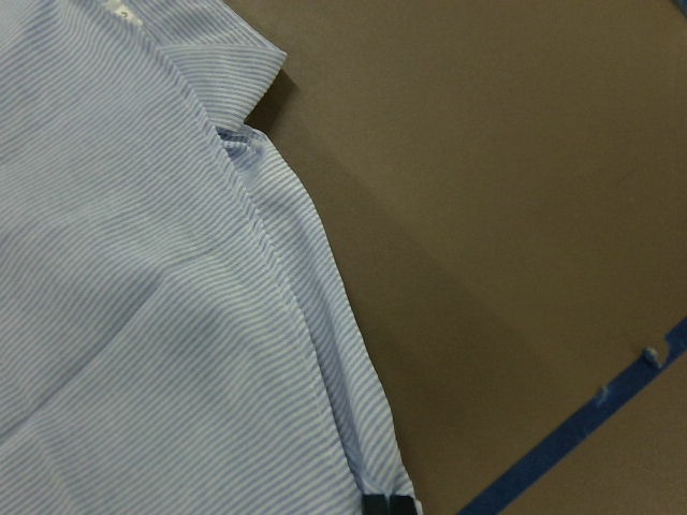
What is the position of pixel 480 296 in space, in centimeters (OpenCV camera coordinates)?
(5.8, 1.7, 21.3)

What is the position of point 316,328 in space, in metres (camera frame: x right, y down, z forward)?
(-0.011, 0.029, 0.195)

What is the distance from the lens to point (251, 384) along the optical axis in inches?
7.31

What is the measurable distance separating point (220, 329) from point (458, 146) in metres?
0.132

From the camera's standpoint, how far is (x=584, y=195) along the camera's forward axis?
219 millimetres

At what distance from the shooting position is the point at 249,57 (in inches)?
9.20

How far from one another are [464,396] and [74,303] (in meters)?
0.167

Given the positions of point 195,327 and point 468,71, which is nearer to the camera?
point 195,327

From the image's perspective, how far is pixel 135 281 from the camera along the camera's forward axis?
202 mm

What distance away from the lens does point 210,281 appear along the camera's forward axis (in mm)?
199

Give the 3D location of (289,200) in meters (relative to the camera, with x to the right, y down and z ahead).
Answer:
(-0.024, -0.024, 0.216)

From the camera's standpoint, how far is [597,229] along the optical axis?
215 mm

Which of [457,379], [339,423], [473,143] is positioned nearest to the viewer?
[339,423]

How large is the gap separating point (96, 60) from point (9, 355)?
14.2cm

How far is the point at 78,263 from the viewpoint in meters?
0.210

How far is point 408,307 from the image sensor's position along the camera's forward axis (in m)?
0.214

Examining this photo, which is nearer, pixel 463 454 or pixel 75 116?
pixel 463 454

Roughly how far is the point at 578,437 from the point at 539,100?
148 millimetres

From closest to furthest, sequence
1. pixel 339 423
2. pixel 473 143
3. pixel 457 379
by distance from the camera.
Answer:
pixel 339 423 < pixel 457 379 < pixel 473 143

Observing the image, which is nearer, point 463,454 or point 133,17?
point 463,454

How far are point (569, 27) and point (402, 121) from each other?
0.092m

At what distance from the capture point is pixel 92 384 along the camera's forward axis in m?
0.199

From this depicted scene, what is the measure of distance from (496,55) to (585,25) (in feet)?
0.147
